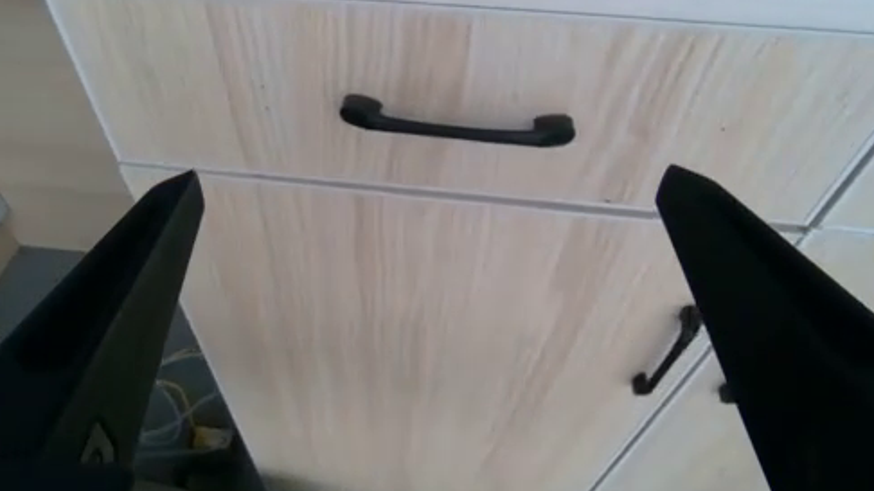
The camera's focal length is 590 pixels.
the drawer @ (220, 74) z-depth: 0.346 metres
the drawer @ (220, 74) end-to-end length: 0.470 metres
